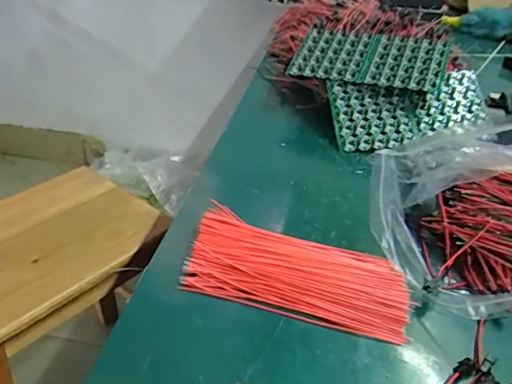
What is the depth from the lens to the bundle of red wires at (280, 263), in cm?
41.2
